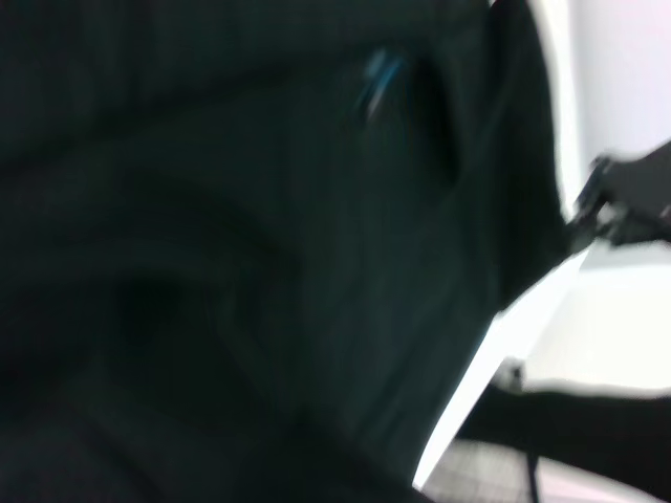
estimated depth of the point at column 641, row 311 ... 33.2 in
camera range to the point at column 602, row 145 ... 30.8 in
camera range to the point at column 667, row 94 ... 29.2 in
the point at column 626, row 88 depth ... 29.9 in
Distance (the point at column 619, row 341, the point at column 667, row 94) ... 12.5 in
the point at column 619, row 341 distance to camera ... 33.4 in
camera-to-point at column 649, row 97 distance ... 29.5 in
